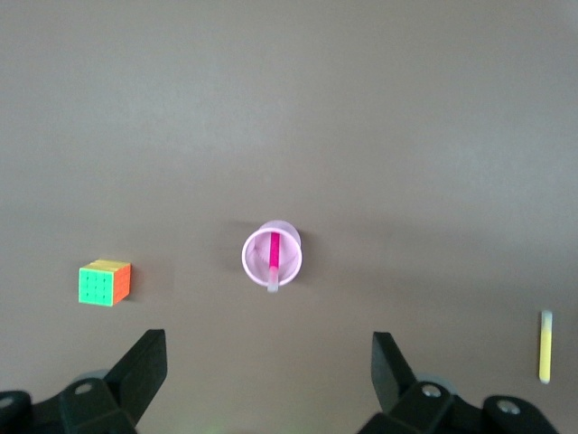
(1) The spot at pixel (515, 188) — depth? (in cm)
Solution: 58.9cm
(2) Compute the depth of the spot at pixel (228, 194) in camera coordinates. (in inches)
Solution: 24.2in
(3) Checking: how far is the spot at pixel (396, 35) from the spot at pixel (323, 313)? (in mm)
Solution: 487mm
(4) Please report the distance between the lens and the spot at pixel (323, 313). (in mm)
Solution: 639mm
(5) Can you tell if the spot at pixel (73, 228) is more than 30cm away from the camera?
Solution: Yes
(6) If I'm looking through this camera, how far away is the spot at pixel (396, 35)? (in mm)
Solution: 562mm
